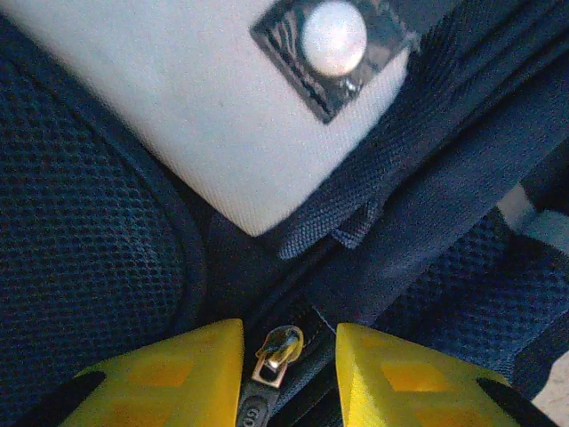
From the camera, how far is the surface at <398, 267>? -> 94 millimetres
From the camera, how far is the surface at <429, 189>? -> 92 millimetres
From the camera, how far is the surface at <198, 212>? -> 89 millimetres
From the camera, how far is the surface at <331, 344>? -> 105 millimetres
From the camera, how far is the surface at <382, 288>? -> 95 millimetres
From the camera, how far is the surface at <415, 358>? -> 70 millimetres
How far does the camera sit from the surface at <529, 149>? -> 91 millimetres
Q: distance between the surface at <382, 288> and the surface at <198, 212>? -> 54 millimetres
